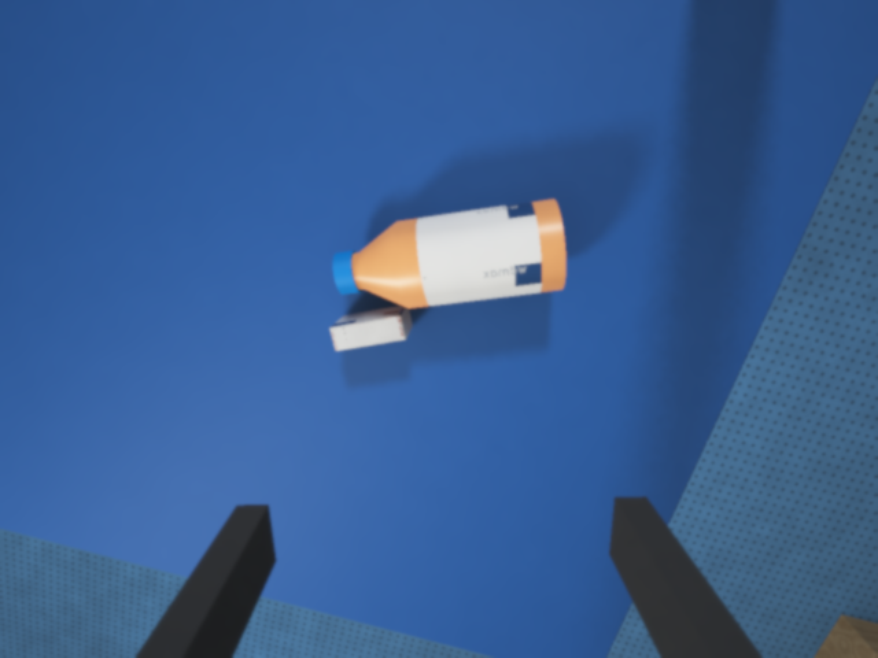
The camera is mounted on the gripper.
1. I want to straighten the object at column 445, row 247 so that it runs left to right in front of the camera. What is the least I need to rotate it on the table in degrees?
8
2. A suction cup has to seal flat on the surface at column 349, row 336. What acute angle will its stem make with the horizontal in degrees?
90
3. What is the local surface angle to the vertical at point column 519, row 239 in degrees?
71
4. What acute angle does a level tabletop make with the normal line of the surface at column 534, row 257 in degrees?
86
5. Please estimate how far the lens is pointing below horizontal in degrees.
74
